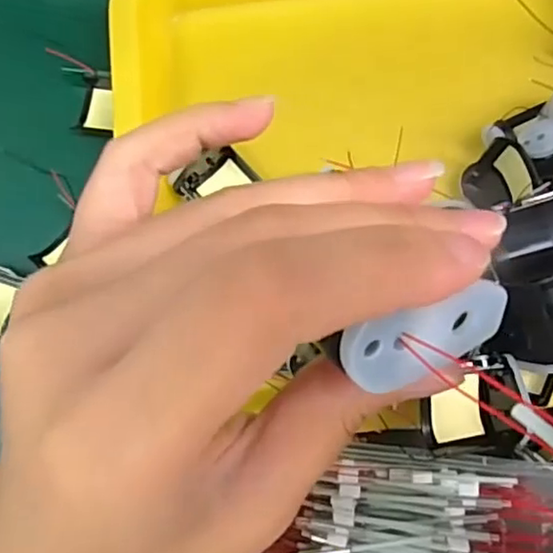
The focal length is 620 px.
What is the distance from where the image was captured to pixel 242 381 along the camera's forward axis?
0.09 meters

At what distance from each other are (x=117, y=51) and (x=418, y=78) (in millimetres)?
160

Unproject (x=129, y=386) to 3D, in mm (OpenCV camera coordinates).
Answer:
(-21, 15, 92)

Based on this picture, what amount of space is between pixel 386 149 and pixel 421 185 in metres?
0.21

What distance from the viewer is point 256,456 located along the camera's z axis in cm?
12.6

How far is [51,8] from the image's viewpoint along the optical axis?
0.46m

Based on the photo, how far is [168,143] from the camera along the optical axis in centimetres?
13.8

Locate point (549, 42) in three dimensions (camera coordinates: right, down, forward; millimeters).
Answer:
(151, -130, 324)

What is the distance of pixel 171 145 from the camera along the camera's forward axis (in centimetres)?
13.8

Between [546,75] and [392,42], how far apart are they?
8.7cm

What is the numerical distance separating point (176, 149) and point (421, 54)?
8.88 inches

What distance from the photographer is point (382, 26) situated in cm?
32.4

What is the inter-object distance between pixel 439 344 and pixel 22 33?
0.45m

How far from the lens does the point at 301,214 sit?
0.11 metres

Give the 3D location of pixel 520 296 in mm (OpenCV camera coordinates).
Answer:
(95, 8, 238)

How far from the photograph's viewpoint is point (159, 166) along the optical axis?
0.458ft

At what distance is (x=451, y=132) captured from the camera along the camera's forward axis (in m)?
0.32

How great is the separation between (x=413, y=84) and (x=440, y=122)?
0.03 m
